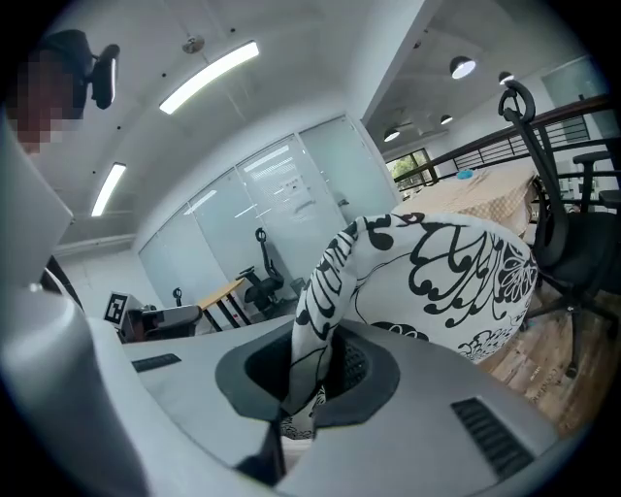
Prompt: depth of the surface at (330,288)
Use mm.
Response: 79

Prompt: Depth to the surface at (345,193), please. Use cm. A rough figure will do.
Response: 226

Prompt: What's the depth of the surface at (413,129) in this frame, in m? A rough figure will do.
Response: 3.33

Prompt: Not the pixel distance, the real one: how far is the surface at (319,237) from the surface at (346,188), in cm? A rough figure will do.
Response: 91

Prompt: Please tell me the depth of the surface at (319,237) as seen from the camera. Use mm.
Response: 2323

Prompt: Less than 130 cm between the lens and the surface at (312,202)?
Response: Nope

